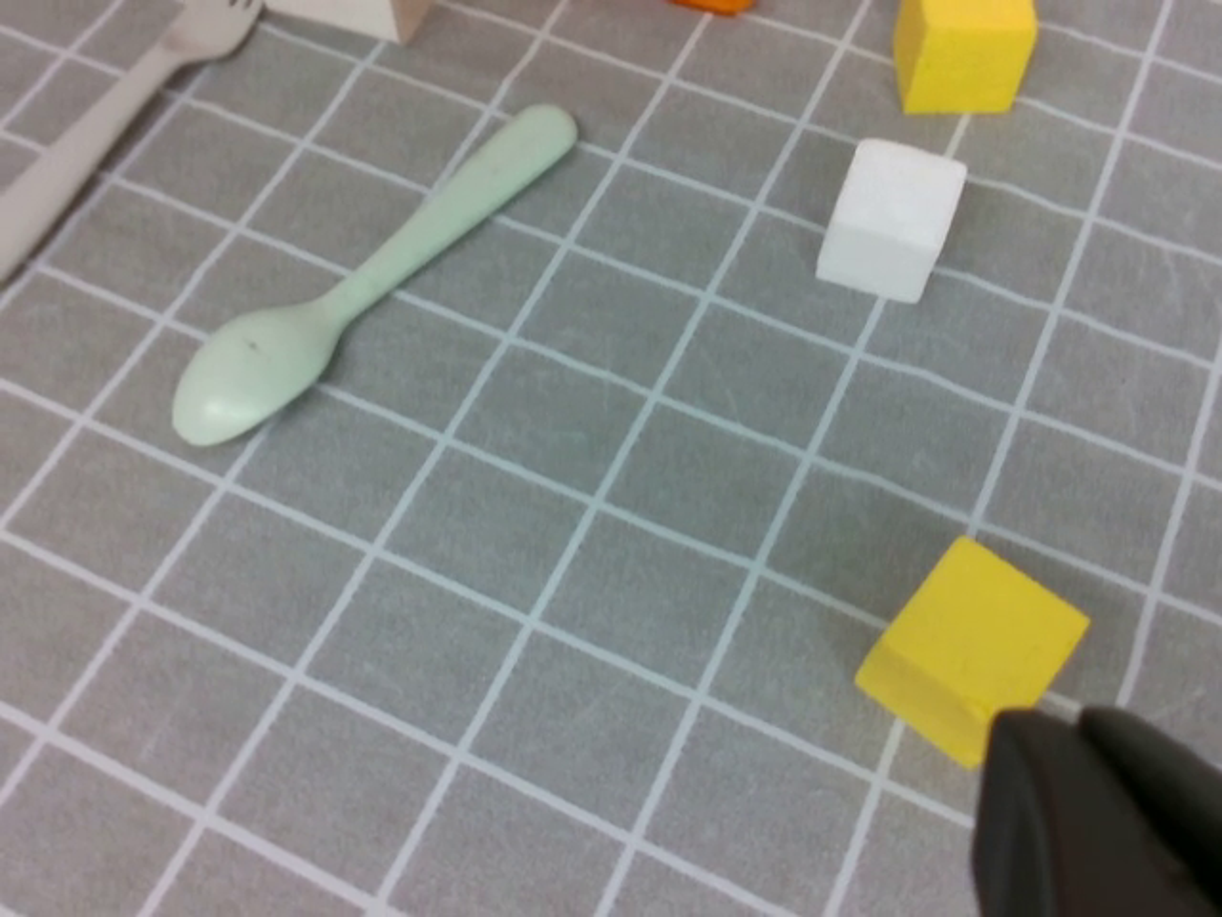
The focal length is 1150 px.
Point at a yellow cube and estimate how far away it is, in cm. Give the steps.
Location: (970, 646)
Edges: (913, 728), (1029, 577)
Apparent span = sqrt((1029 - 913)^2 + (728 - 577)^2) = 190 px
Real span: about 4.7 cm
Depth = focal length * real span / apparent span = 1150 * 4.7 / 190 = 28.4 cm
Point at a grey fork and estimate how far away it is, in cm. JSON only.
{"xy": [75, 134], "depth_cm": 37.8}
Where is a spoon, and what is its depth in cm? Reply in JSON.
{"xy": [361, 285], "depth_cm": 34.5}
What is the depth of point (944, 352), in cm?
34.0
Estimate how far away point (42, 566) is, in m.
0.311
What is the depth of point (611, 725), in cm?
29.1
